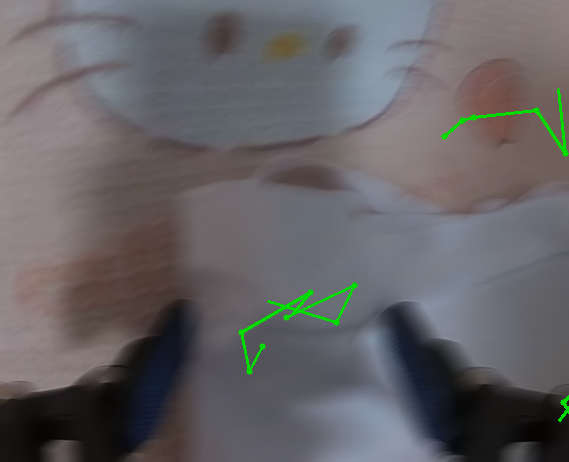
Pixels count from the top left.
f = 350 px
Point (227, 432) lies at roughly 4.4 inches from the camera.
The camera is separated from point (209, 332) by 4.5 inches.
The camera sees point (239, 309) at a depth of 4.6 inches.
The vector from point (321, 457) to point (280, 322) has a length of 2.3 inches.
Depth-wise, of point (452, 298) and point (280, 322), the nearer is point (280, 322).
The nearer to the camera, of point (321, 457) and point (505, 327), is point (321, 457).
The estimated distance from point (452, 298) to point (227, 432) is 4.8 inches.
